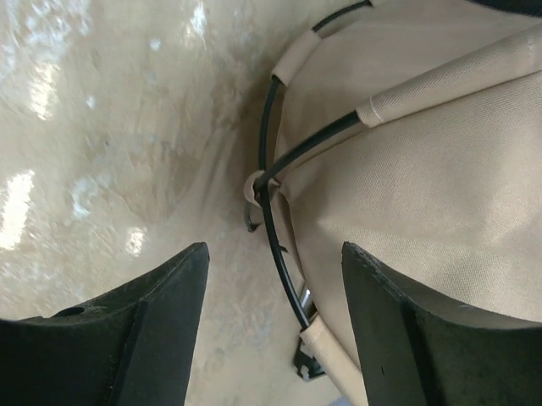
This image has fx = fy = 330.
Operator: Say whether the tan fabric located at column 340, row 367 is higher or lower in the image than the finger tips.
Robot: lower
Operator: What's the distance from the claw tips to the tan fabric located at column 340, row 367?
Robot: approximately 106 millimetres
